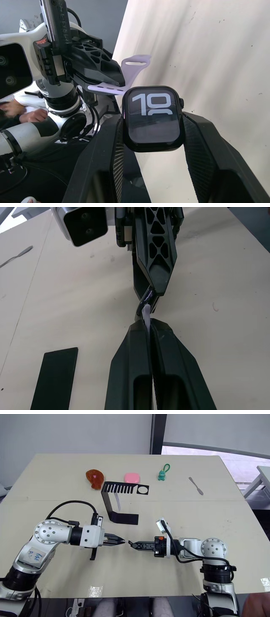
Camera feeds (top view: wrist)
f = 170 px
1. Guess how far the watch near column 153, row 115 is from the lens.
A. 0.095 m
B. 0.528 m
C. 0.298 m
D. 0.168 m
A
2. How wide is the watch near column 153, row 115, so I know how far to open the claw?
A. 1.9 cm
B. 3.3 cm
B
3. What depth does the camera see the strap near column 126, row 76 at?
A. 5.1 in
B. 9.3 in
A
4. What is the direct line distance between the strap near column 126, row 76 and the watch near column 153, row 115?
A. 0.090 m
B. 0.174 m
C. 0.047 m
C
